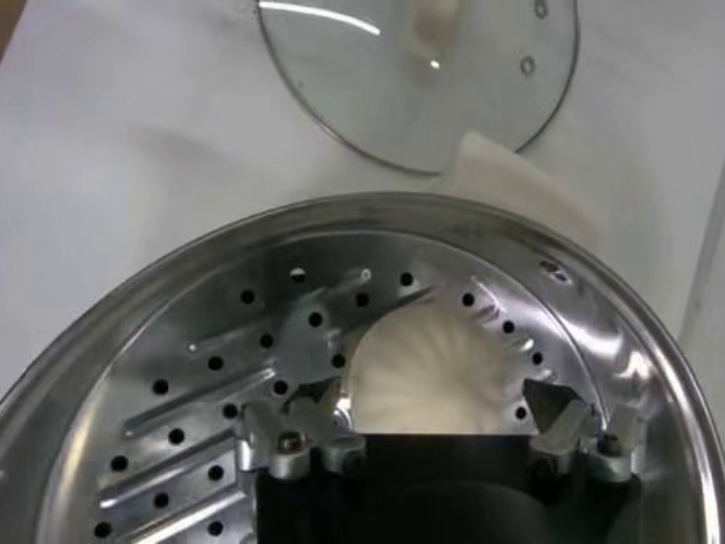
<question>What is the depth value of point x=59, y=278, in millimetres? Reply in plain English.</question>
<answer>Relative to the camera, point x=59, y=278 sits at a depth of 357 mm.</answer>
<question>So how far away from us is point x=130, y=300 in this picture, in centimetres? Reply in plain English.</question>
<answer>From where the picture was taken, point x=130, y=300 is about 15.9 cm away.</answer>
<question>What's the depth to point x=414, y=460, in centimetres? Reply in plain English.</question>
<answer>Point x=414, y=460 is at a depth of 14.8 cm.</answer>
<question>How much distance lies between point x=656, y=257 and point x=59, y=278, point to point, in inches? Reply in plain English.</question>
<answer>The segment joining point x=656, y=257 and point x=59, y=278 has a length of 19.7 in.</answer>
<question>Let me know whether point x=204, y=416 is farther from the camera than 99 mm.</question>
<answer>Yes</answer>
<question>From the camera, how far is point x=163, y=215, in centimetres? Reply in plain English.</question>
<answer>Along the camera's viewing axis, point x=163, y=215 is 36.9 cm out.</answer>
